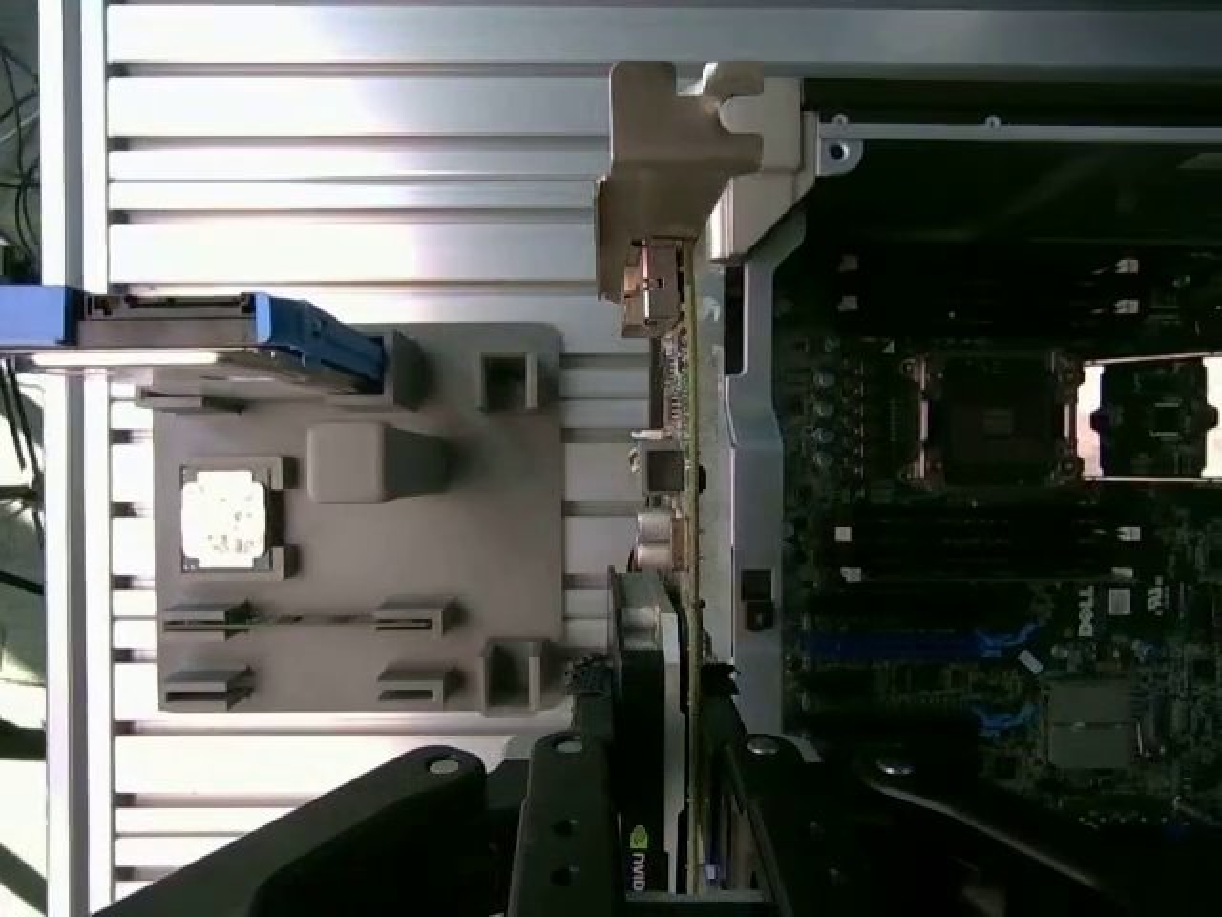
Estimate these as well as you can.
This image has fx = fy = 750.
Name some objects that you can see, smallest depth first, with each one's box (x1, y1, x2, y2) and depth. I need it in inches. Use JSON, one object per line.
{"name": "open computer chassis", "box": [701, 82, 1222, 844], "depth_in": 15.3}
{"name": "computer motherboard", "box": [773, 245, 1222, 833], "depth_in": 15.3}

